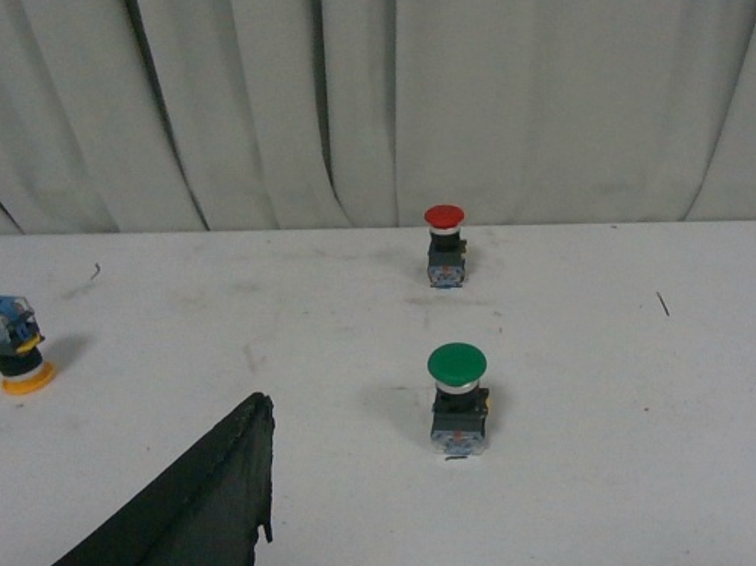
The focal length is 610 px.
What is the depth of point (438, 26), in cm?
57.1
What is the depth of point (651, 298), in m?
0.580
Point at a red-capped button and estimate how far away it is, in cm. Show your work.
Location: (443, 215)
Edges: (425, 217), (463, 217)
Size in pixels = 463 - 425 = 38 px
Real size ≈ 3.6 cm
Distance from the camera = focal length × real size / size in pixels = 610 × 3.6 / 38 = 57.8 cm
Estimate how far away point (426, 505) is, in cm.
39.0
